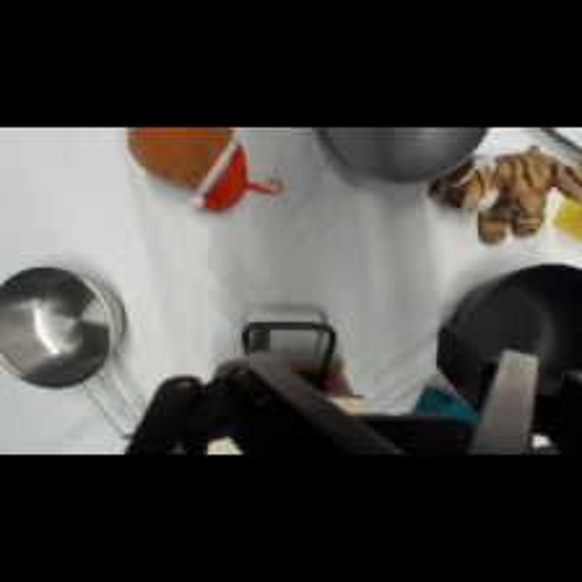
### Point (492, 240) — depth? (in cm) No need to be exact.
38 cm.

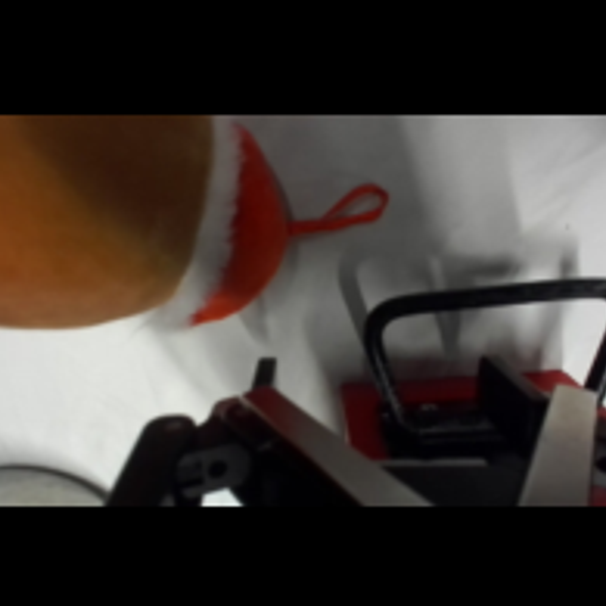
### Point (169, 287) — depth? (in cm) No need to be exact.
11 cm.

